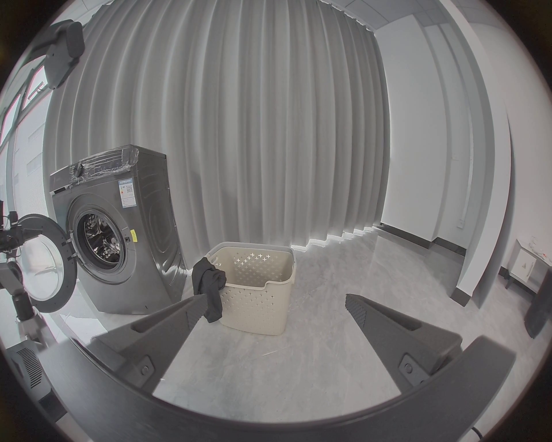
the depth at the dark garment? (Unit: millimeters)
about 463 millimetres
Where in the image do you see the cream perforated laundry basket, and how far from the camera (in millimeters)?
(258, 299), 501 millimetres
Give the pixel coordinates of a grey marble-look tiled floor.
(345, 277)
